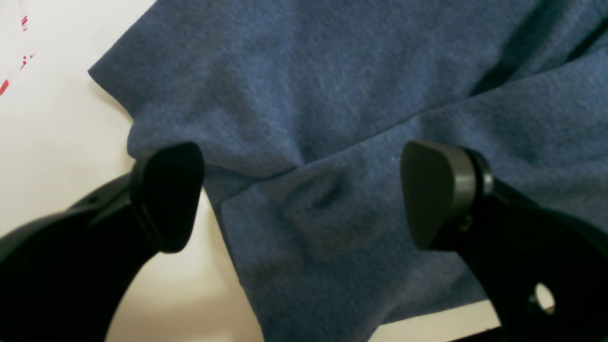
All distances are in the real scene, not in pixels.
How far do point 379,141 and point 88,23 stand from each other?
241 mm

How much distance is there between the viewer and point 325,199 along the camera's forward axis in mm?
174

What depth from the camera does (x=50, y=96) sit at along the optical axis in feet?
0.732

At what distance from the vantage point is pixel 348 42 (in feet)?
0.507

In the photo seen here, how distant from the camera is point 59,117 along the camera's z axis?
0.737ft

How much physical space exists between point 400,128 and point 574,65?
94mm

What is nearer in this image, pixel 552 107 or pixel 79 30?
pixel 552 107

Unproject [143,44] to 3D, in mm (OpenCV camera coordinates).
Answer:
(-116, -90, 179)

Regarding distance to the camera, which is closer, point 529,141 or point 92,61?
point 529,141

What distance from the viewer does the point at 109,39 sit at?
196 millimetres

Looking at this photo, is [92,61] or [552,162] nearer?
[552,162]

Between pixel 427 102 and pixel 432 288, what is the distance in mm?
119

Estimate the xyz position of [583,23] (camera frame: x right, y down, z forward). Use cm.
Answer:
(14.6, -8.0, 13.3)

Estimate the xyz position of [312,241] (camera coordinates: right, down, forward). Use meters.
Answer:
(0.003, 0.047, 0.180)

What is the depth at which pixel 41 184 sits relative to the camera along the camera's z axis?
246mm

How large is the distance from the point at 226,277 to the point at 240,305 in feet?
0.090

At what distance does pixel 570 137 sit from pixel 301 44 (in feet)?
0.543

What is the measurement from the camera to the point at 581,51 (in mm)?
138

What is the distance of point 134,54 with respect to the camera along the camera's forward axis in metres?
0.182

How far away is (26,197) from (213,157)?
23.5 cm

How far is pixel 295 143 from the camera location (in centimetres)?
17.2
